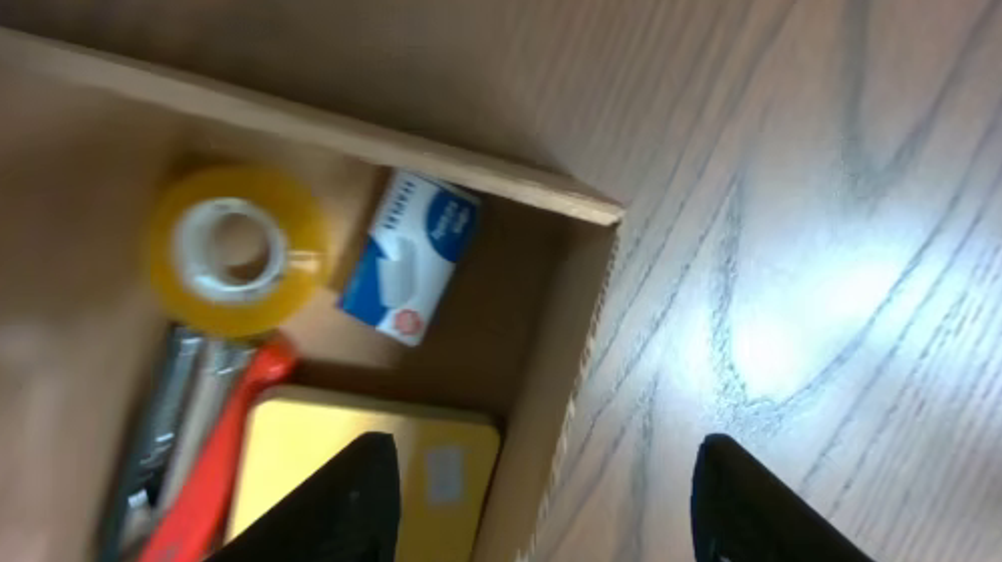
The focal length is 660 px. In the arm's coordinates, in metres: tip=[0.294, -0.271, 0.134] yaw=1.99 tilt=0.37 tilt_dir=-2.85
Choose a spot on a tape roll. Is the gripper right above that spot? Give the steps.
Tape roll: pixel (235, 227)
Where the gripper would land: (519, 298)
Gap right in the image: about -0.093 m
Gap up in the image: about 0.025 m
Image right, in the arm's axes = (cos(yaw), sin(yaw)) = (cos(1.99), sin(1.99)) = (-0.407, 0.913)
Image up, in the arm's axes = (-sin(yaw), cos(yaw)) = (-0.913, -0.407)
Move = gap right * image right + gap up * image up = -0.093 * (-0.407, 0.913) + 0.025 * (-0.913, -0.407) = (0.015, -0.095) m
Goal = tip + move = (0.294, -0.271) + (0.015, -0.095) = (0.309, -0.366) m
Length of the move = sqrt(0.015^2 + (-0.095)^2) = 0.096 m
Lined up (within 0.02 m)? 0.096 >= 0.02, so no
